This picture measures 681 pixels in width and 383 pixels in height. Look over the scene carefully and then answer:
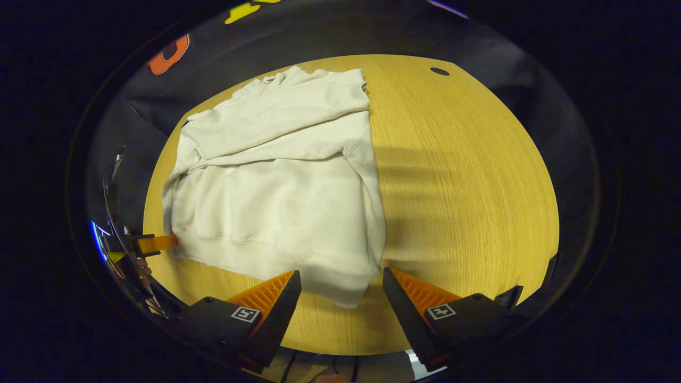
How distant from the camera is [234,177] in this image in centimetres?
20.4

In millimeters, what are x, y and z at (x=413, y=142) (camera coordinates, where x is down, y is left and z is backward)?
(-80, -96, -205)

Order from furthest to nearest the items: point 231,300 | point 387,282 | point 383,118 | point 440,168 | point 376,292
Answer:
point 383,118, point 440,168, point 376,292, point 387,282, point 231,300

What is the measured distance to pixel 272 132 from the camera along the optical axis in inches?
9.02

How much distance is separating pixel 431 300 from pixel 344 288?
0.094 meters

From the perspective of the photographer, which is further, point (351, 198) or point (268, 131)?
point (268, 131)

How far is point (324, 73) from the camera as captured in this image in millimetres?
297

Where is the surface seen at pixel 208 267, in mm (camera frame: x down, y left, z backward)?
(130, 214, -188)

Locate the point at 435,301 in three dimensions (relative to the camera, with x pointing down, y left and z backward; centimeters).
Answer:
(7.6, -5.9, -7.5)

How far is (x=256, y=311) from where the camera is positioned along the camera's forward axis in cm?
6.5

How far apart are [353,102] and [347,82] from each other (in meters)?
0.088

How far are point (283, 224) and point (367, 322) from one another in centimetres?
15.9

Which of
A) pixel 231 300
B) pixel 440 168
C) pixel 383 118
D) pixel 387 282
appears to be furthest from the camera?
pixel 383 118

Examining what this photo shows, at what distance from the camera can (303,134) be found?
8.74 inches

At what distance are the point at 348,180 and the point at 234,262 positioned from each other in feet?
0.620

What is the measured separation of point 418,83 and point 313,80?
230 mm

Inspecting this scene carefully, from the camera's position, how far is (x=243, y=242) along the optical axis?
0.591ft

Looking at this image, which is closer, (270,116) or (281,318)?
(281,318)

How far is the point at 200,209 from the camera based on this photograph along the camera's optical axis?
194mm

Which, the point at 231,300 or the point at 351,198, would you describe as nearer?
the point at 231,300

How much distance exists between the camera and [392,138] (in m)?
0.212

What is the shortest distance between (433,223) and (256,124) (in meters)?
0.327

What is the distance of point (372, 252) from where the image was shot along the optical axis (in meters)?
0.161
